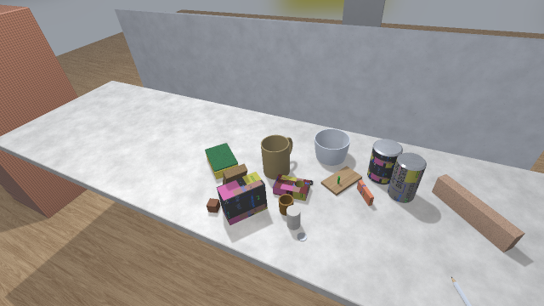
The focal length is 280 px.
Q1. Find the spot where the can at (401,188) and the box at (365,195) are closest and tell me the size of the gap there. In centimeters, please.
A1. 5.6 centimeters

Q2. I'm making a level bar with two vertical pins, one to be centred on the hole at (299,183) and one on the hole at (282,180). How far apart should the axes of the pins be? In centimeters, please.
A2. 4.9 centimeters

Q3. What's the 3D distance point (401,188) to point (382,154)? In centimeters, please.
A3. 9.6 centimeters

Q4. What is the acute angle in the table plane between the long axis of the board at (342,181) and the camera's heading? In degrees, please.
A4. 57 deg

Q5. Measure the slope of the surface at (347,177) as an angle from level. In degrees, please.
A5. 0 deg

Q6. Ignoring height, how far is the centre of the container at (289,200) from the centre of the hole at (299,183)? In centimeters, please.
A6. 7.6 centimeters

